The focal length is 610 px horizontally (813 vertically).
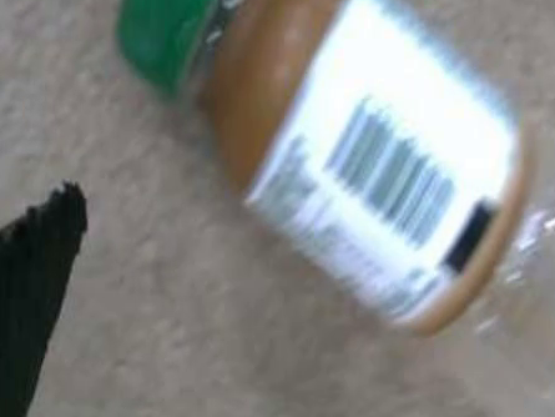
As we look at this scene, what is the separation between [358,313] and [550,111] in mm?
87

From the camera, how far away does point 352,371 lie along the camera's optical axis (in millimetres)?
186

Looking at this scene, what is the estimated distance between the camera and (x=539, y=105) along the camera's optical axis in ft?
0.677

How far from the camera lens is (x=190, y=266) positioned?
0.180 m

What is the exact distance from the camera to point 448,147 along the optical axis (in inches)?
5.74

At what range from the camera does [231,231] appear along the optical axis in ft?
0.600

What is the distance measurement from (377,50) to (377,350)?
2.97 inches

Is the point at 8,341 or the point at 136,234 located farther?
the point at 136,234

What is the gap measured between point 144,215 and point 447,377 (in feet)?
0.326

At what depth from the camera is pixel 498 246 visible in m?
0.149

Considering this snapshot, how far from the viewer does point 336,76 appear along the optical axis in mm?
142

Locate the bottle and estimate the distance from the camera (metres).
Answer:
[336, 157], 0.144 metres

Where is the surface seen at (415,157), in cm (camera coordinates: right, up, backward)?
(3.3, 0.9, -14.5)

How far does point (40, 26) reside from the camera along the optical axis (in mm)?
176

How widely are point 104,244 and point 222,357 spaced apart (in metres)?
0.042

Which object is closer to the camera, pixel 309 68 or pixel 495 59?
pixel 309 68

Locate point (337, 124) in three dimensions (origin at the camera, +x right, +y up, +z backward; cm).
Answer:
(1.4, 1.5, -14.3)

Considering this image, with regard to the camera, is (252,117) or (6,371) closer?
(6,371)
